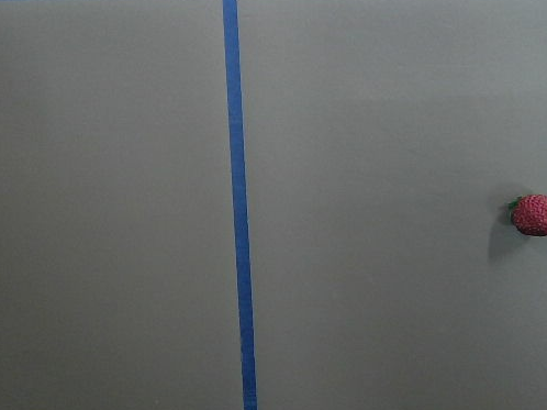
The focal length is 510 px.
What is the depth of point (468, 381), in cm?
38.4
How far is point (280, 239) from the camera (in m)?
0.365
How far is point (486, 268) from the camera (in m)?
0.379
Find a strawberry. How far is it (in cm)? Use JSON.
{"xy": [536, 215], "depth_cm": 35.1}
